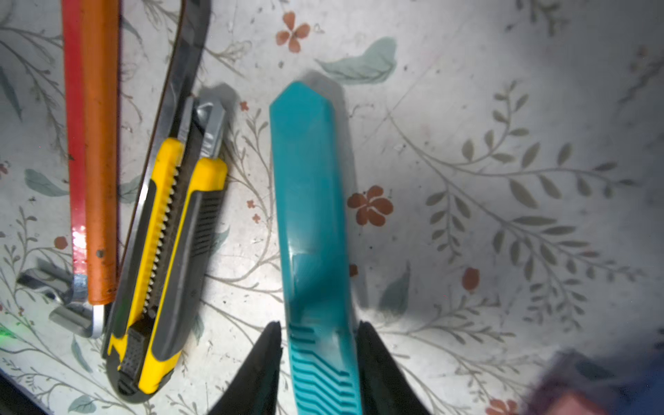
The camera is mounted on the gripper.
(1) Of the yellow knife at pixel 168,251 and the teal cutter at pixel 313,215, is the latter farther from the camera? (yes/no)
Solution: No.
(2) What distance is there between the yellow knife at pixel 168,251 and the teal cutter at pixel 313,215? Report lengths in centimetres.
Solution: 7.3
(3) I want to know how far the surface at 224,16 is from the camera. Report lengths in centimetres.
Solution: 9.1
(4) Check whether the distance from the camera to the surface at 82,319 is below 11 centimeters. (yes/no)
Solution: No.
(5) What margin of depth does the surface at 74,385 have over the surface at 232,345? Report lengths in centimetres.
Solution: 4.1
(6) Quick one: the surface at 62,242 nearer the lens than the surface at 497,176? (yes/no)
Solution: No.
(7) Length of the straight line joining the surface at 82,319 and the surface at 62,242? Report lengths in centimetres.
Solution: 4.7
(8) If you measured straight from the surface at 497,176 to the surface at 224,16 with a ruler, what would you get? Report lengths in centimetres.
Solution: 11.7
